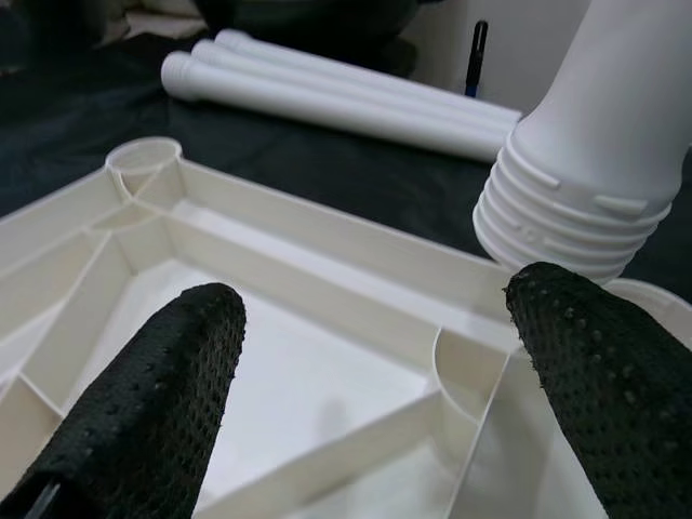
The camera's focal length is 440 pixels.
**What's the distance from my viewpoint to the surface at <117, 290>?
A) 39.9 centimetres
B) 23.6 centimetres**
B

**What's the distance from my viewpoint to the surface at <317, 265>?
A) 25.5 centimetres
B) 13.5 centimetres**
A

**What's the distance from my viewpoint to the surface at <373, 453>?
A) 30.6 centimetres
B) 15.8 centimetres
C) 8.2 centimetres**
B

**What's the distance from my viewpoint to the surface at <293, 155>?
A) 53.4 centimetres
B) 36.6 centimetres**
B

